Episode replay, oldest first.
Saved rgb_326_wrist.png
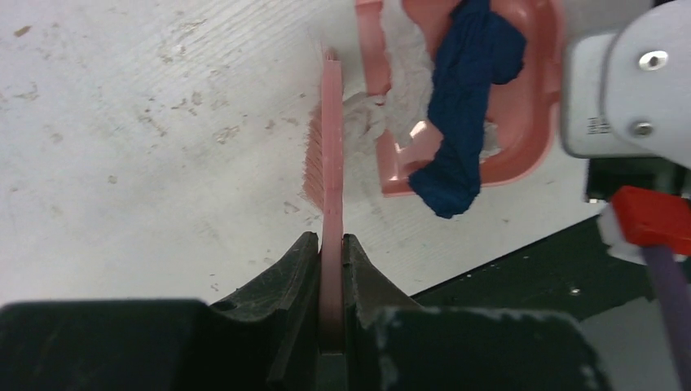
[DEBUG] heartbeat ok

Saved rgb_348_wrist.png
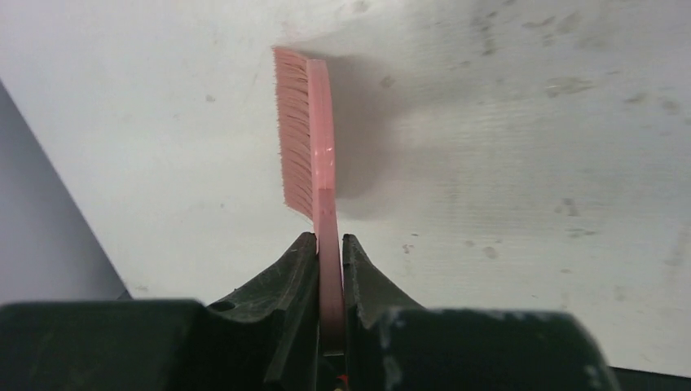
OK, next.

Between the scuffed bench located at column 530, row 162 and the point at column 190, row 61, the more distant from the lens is the point at column 190, row 61.
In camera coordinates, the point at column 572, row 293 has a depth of 257mm.
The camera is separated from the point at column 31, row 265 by 378mm.
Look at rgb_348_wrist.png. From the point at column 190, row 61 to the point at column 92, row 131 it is 144mm.
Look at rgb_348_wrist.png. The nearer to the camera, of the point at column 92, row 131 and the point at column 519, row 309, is the point at column 519, row 309.
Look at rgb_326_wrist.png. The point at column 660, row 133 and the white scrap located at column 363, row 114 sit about 188mm from each other.
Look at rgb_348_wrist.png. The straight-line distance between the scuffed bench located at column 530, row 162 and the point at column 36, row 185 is 480mm.
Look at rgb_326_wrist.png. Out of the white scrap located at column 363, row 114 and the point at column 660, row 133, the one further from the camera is the white scrap located at column 363, row 114.
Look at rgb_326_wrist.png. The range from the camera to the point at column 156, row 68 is 244mm.
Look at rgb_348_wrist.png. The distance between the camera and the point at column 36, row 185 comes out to 380mm.
